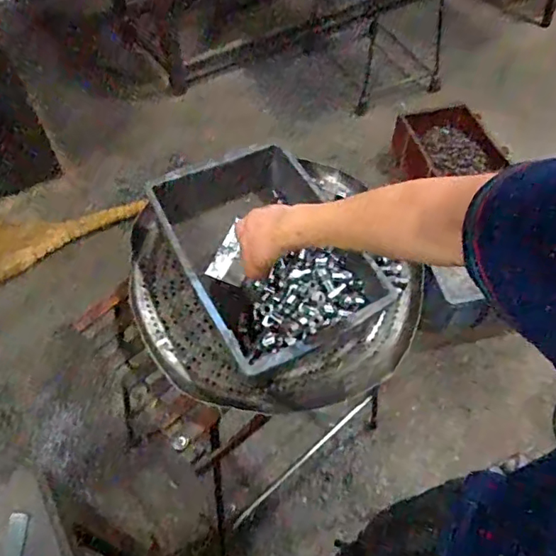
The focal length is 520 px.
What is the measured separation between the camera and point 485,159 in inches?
64.78

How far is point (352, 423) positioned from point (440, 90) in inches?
55.84

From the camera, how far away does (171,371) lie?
0.621 m

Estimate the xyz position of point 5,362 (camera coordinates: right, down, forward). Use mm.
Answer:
(-693, 216, 1331)

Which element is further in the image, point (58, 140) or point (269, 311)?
point (58, 140)

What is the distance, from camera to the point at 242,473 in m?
1.208

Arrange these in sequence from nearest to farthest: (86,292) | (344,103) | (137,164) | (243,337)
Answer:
(243,337)
(86,292)
(137,164)
(344,103)

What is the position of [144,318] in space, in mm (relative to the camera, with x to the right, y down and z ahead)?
(-168, 50, 657)

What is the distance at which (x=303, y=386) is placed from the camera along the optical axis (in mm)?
628

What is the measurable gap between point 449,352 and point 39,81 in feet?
4.639

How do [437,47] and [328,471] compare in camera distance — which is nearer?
[328,471]

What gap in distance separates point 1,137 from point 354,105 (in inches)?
48.38

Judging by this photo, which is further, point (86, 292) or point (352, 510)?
point (86, 292)

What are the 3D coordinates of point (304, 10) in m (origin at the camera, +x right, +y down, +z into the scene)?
(0.102, -1.027, 2.007)

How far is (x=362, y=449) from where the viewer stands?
3.969 ft

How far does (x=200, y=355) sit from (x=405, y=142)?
1.201 meters

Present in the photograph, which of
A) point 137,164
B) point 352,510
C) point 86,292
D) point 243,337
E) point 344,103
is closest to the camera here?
point 243,337

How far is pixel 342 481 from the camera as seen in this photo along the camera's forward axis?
1.180 meters

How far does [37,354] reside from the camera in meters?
1.398

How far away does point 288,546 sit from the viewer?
43.73 inches

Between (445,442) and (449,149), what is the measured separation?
0.907 m

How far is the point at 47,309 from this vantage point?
144.9cm

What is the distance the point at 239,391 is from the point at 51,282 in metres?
1.047
